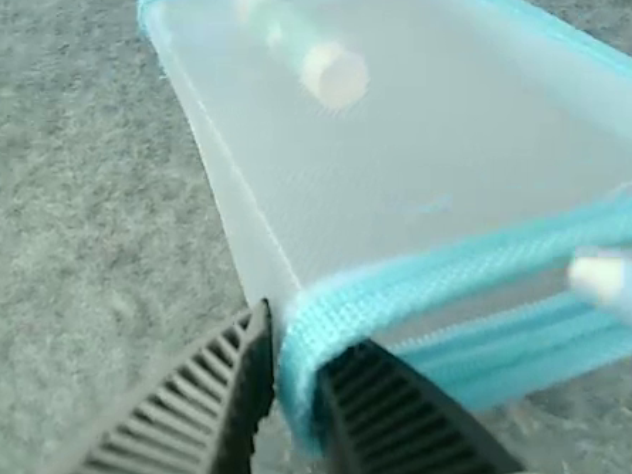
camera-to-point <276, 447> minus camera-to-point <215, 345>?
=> 5.9 cm
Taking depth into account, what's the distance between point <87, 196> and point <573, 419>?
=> 16.2 cm
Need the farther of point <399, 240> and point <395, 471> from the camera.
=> point <399, 240>
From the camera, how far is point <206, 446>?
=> 8.9 cm
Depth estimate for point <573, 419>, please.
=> 16.4 cm
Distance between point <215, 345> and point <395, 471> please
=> 4.2 cm
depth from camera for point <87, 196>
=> 21.5 cm
